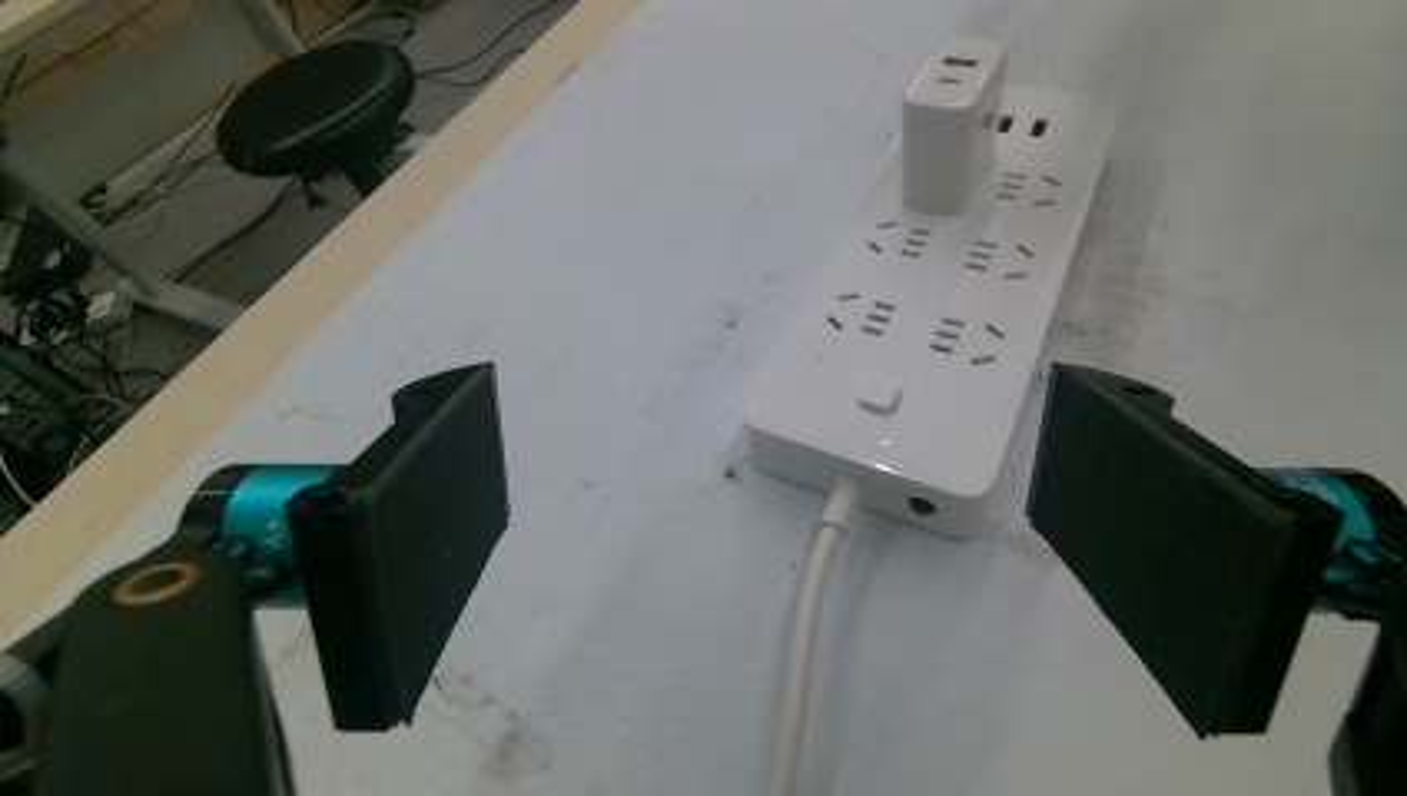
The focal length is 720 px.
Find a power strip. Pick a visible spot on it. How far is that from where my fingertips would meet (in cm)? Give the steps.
Where the fingertips would meet: at (765, 445), depth ≈ 11.4 cm
Power strip: at (887, 406), depth ≈ 23.9 cm
Forward = object depth − fingertip depth = 23.9 − 11.4 = 12.5 cm
Right of the fingertips ≈ 5.1 cm
Down from the fingertips ≈ -0.5 cm
Total distance = √(forward² + right² + down²) = √(12.5² + 5.1² + (-0.5)²) = 13.5 cm
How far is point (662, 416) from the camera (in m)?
0.29
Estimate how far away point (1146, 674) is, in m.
0.20
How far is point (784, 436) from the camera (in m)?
0.24
